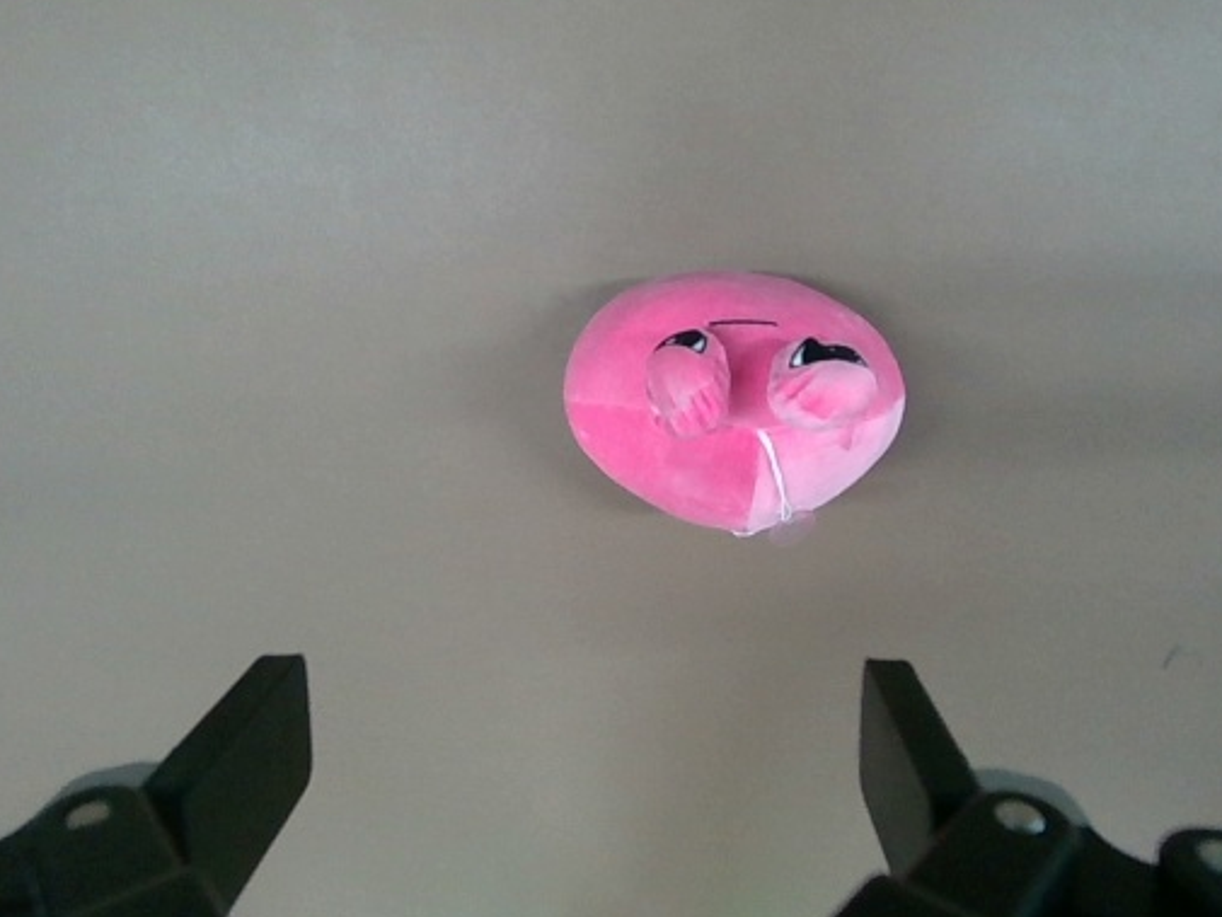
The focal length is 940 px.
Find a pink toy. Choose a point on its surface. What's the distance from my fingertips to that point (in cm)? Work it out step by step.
Where the fingertips would meet: pixel (585, 715), depth: about 16.4 cm
Pink toy: pixel (736, 400), depth: about 47.0 cm
Ahead = object depth - fingertip depth = 47.0 - 16.4 = 30.6 cm
Right of the fingertips: about 5.7 cm
Down from the fingertips: about -4.3 cm
Total distance = sqrt(ahead^2 + right^2 + down^2) = sqrt(30.6^2 + 5.7^2 + (-4.3)^2) = 31.4 cm
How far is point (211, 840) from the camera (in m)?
0.117
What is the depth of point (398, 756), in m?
0.664
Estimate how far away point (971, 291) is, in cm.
60.6
